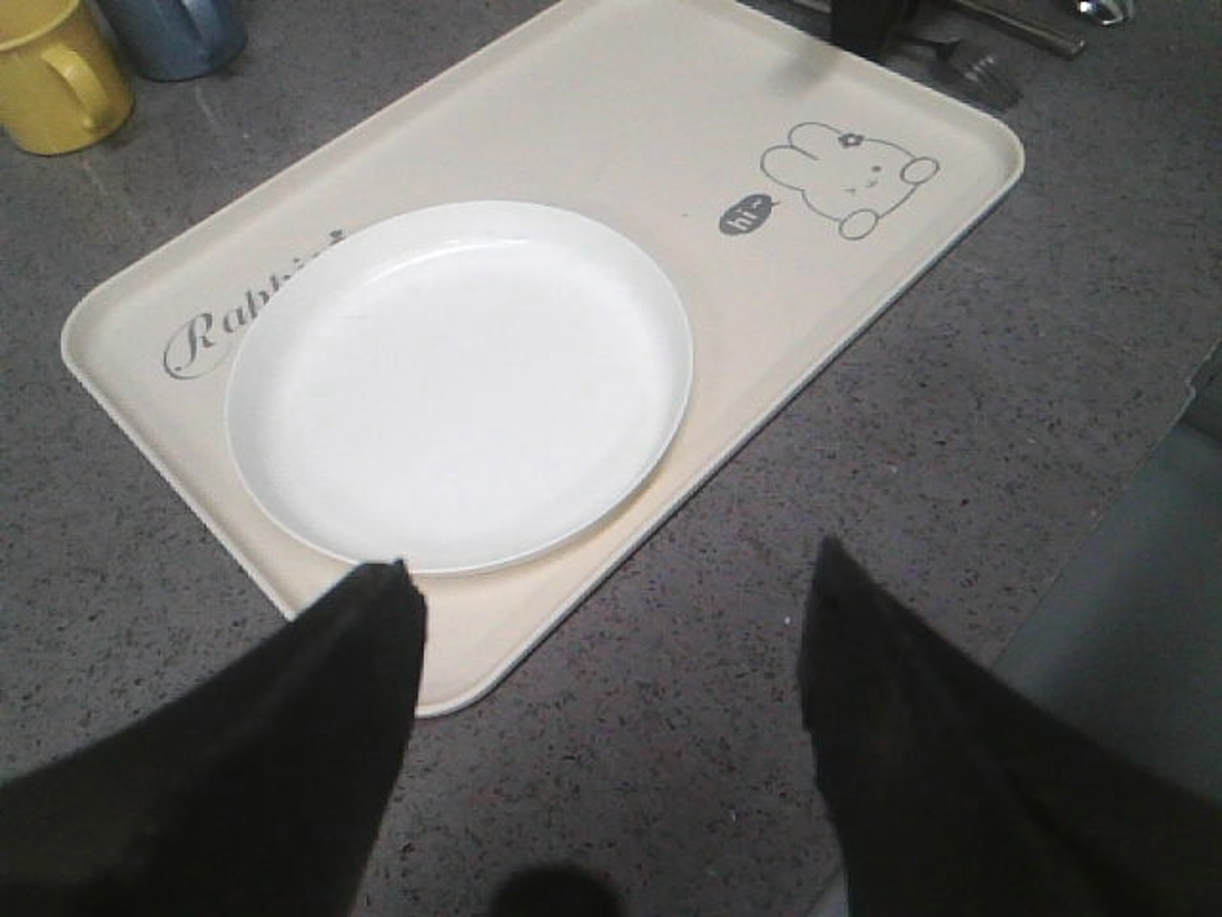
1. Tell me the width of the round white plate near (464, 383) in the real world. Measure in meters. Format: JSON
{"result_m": 0.182}
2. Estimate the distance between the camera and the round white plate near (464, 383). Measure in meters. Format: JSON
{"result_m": 0.385}
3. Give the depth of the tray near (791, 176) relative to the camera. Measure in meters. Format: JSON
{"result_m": 0.447}
